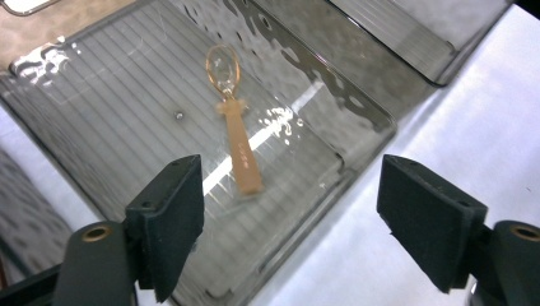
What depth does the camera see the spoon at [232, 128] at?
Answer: 8.7 in
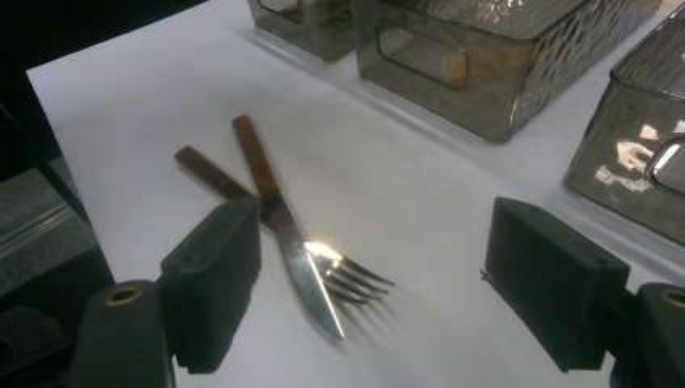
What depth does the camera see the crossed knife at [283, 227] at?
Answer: 8.7 in
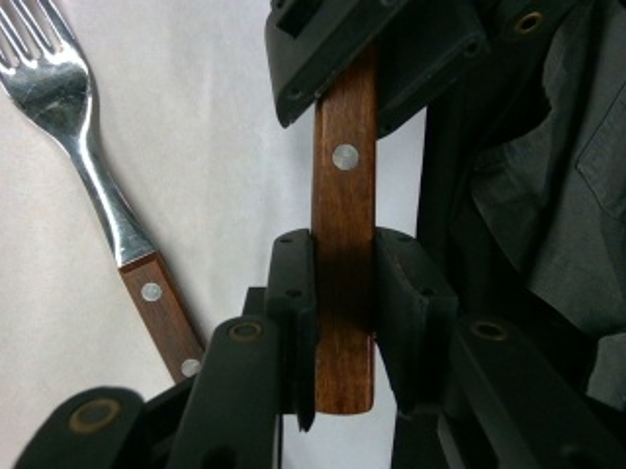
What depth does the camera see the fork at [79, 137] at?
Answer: 5.0 in
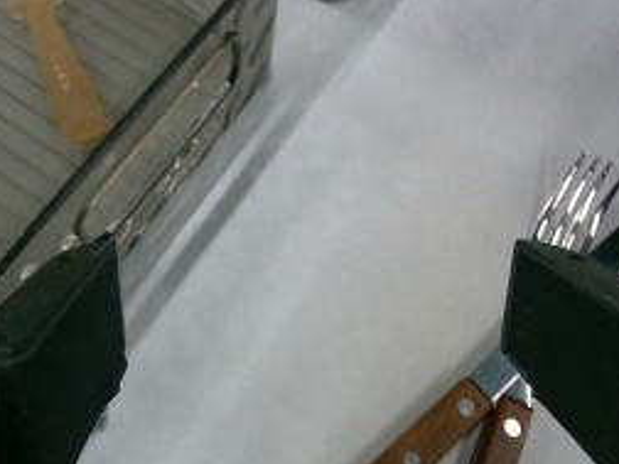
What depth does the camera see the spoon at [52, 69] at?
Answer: 8.3 in
